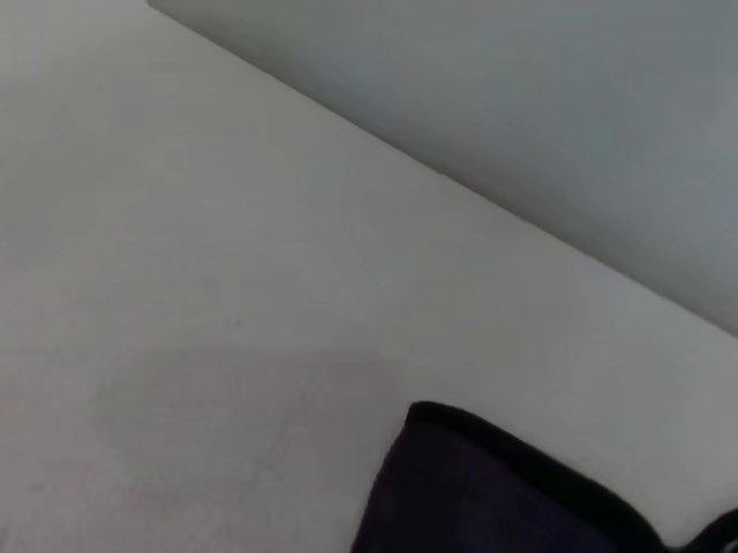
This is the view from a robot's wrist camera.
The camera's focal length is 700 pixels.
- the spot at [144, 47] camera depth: 0.41 meters
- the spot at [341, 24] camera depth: 0.38 meters
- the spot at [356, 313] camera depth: 0.31 meters
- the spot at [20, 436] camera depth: 0.25 meters
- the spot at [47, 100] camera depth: 0.37 meters
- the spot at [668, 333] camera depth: 0.35 meters
